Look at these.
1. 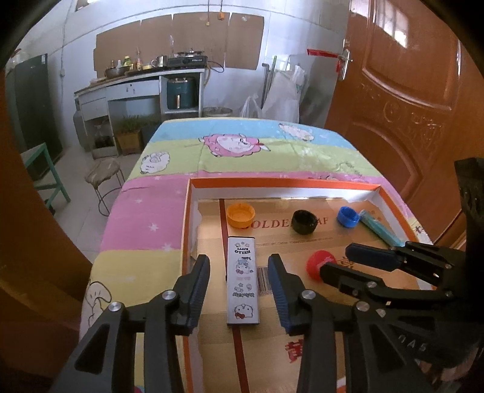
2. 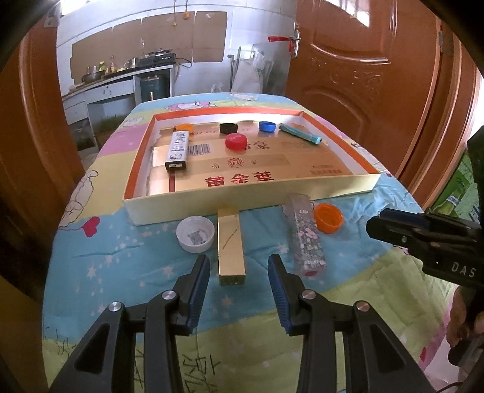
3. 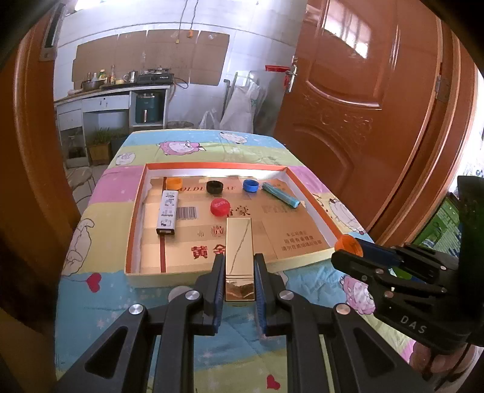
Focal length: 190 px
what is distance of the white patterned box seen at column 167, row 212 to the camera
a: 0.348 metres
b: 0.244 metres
b

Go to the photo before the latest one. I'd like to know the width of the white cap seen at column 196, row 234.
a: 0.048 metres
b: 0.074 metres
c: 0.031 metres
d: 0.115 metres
c

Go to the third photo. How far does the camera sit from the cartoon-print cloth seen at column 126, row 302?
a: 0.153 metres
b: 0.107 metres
a

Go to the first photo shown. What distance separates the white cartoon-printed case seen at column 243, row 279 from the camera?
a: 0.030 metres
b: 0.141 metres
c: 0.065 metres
b

